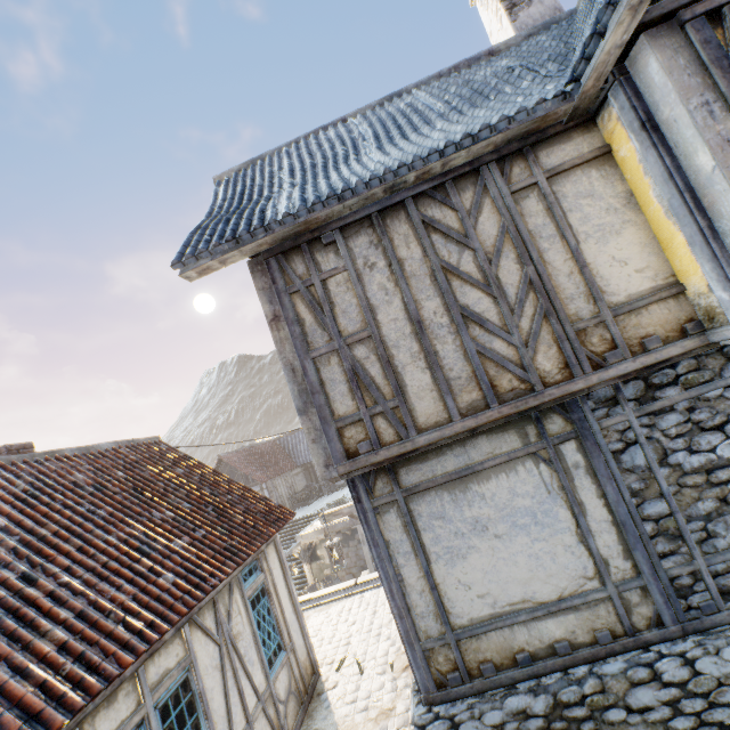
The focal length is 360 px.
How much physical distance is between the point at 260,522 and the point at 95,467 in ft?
11.2

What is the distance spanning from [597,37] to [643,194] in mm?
1616

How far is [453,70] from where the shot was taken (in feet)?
22.1

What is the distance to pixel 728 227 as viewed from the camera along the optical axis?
335 centimetres

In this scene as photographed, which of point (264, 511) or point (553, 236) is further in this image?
point (264, 511)

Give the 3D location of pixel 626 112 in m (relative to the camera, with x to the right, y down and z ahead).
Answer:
(2.71, -2.62, 3.79)

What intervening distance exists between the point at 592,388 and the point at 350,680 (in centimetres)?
706

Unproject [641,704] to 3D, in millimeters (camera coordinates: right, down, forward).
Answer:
(3015, 3699, 3979)

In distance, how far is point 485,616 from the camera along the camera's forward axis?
14.7 ft

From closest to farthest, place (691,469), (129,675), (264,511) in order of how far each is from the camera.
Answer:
(129,675) → (691,469) → (264,511)

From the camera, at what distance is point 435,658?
4523 millimetres

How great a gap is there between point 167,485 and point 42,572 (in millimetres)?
3271

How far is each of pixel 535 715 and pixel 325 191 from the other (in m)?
6.46

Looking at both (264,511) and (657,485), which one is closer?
(657,485)

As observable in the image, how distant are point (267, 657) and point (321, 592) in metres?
5.35

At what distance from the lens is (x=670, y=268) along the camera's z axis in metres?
4.02

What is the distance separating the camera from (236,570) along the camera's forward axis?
20.2 ft

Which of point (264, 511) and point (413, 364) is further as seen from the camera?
point (264, 511)

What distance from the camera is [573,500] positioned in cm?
443

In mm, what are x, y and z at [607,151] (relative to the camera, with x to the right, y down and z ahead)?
(2799, -2470, 4215)

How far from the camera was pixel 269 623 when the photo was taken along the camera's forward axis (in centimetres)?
657

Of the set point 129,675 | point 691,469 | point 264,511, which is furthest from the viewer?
point 264,511

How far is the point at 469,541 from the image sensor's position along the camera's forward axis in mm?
4598
